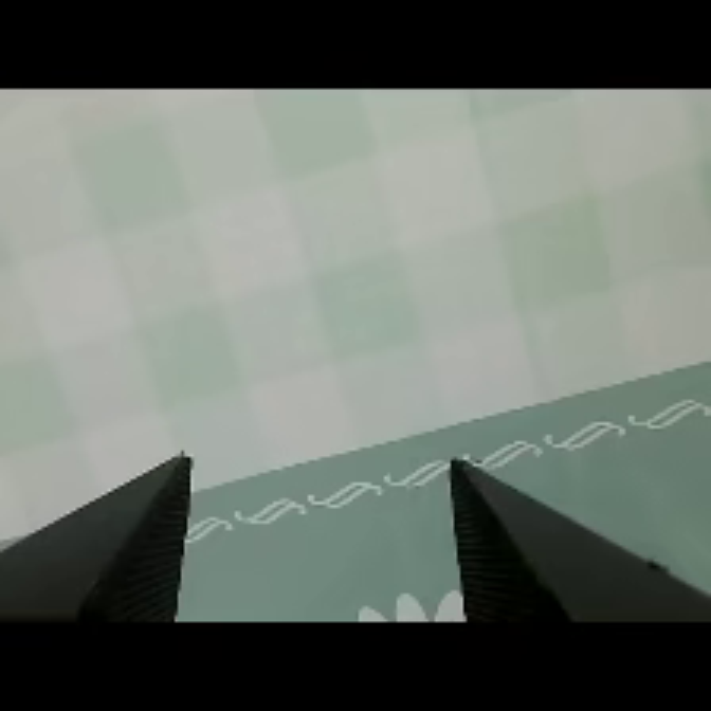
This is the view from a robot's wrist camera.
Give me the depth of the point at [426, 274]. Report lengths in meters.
About 0.315 m.

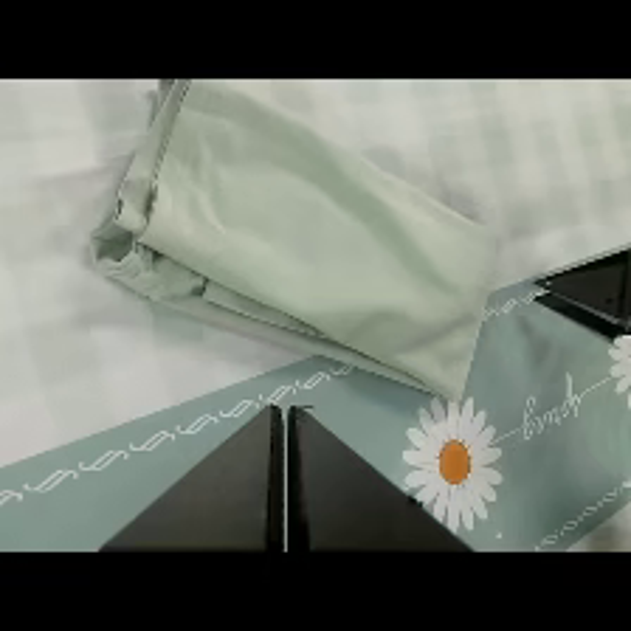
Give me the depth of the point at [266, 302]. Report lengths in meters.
About 0.510 m.

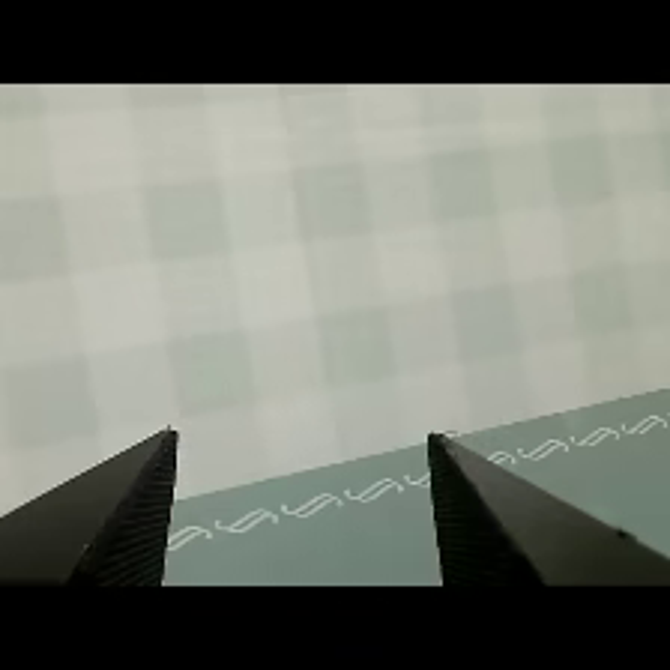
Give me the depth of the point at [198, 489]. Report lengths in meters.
About 0.357 m.

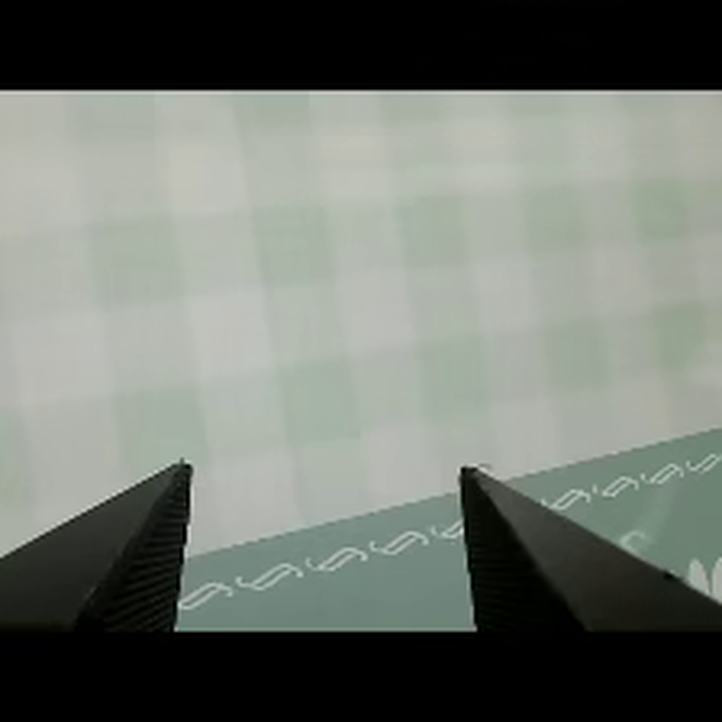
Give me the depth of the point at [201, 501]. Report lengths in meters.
About 0.363 m.

